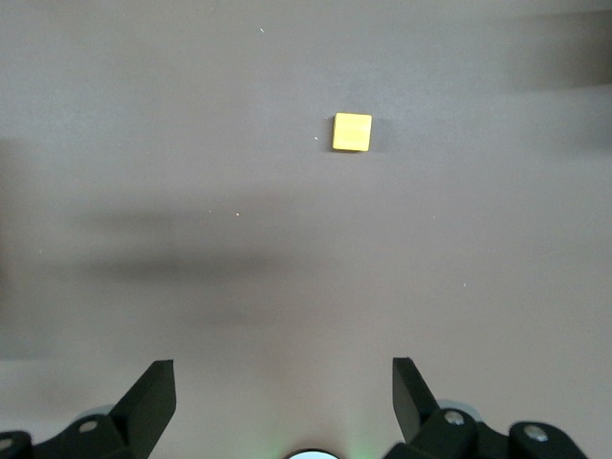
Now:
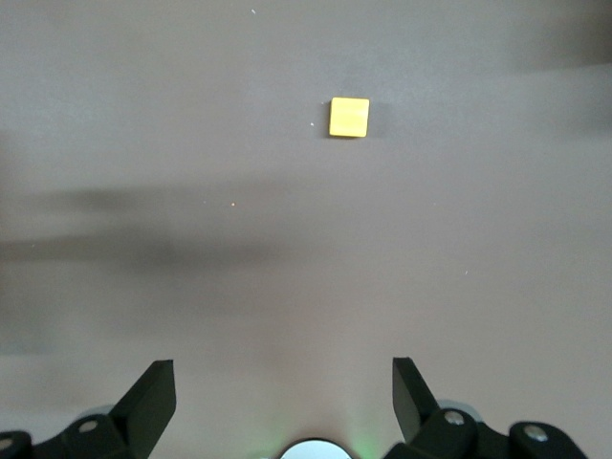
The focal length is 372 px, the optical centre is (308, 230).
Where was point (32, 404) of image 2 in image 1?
[31, 410]
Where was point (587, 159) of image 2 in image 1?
[582, 176]
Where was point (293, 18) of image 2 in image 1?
[299, 37]
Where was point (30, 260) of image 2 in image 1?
[36, 266]
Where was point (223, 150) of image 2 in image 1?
[229, 162]
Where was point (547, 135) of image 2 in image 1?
[543, 152]
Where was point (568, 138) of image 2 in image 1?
[564, 155]
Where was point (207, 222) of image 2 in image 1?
[211, 231]
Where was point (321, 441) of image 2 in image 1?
[319, 452]
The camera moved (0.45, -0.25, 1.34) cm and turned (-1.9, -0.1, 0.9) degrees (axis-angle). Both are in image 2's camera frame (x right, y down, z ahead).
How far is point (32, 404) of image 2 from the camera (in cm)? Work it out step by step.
Match in image 1: (31, 410)
Lens distortion: small
Corrected for the turn = (31, 410) rotated by (1.9, 0.1, -0.9) degrees = (39, 399)
Parallax in x = 39 - 32 = 7 px, too small to triangulate
Depth ≈ 69.8 cm
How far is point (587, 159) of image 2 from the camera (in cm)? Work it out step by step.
Match in image 1: (582, 176)
Lens distortion: small
Corrected for the turn = (582, 176) rotated by (1.9, 0.1, -0.9) degrees = (584, 159)
Parallax in x = 584 - 587 = -3 px, too small to triangulate
Depth ≈ 54.4 cm
